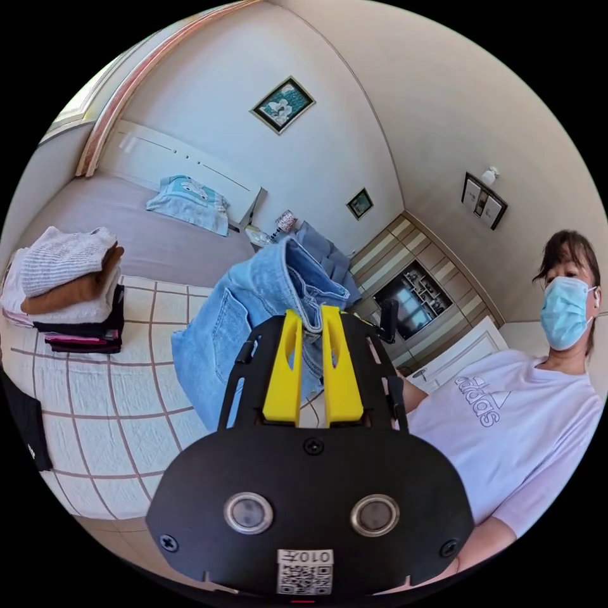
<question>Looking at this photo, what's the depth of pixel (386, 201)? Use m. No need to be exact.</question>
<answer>3.56 meters</answer>
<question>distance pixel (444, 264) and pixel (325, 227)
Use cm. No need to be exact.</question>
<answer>316 centimeters</answer>
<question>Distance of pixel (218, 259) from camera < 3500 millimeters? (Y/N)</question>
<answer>Y</answer>
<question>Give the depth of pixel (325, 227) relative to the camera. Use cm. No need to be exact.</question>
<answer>347 centimeters</answer>
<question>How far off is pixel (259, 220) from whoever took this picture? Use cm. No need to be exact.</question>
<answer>263 centimeters</answer>
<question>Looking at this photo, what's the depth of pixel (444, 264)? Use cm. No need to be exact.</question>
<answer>361 centimeters</answer>
